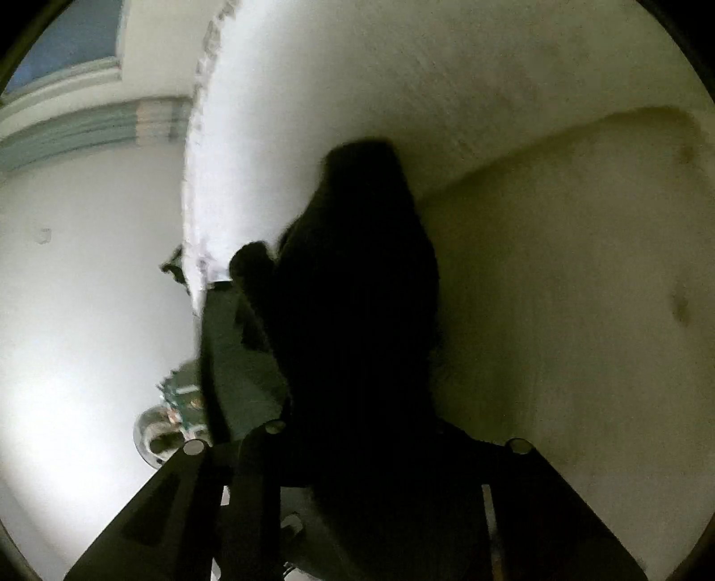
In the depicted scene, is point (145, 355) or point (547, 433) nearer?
point (547, 433)

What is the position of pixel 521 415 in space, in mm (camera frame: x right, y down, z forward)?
(66, 46, 87)

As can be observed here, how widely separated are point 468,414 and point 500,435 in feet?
0.060

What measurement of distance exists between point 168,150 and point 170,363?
1.498 meters

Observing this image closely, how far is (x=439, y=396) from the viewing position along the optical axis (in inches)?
4.61

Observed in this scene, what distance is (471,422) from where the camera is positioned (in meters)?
0.105

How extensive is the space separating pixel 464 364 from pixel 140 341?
2.054 m

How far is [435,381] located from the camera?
11.8cm

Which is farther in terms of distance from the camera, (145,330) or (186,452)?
(145,330)

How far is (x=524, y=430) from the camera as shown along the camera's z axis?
86mm

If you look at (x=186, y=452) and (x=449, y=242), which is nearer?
(x=186, y=452)

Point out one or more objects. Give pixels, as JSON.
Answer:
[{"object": "pale floor", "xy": [90, 291]}]

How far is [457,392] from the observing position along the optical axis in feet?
0.357

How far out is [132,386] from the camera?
139.0cm

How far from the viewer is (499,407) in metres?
0.094

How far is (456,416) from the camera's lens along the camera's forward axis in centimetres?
11.1

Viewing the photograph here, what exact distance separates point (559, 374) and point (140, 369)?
2131 millimetres

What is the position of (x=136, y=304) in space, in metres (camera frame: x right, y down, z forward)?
(-1.495, 0.033, 1.463)
